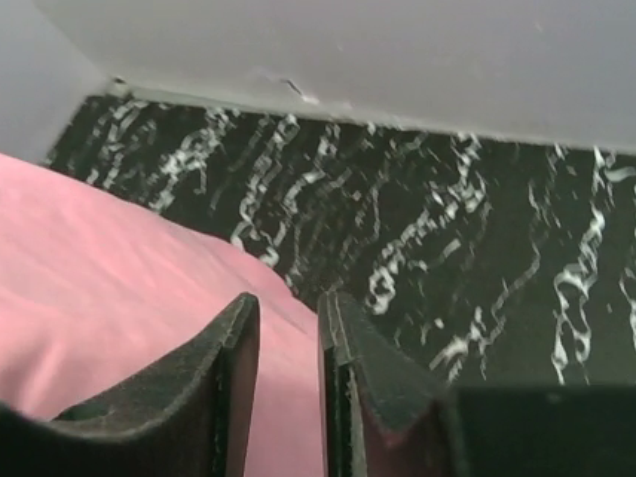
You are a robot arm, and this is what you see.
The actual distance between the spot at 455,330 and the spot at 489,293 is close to 4.3 centimetres.
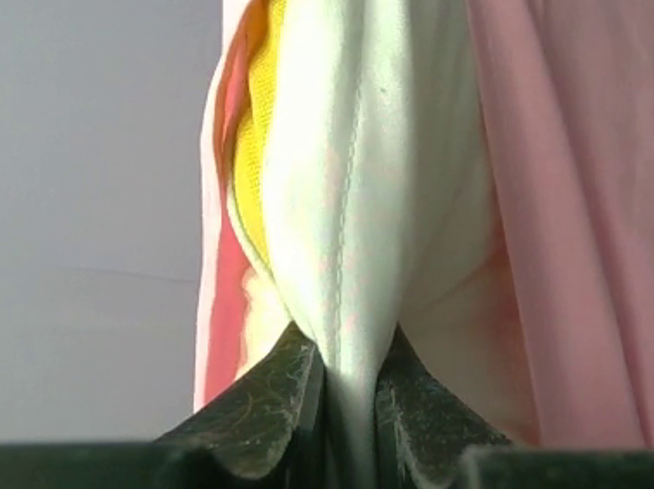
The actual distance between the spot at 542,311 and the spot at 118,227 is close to 45.2 centimetres.
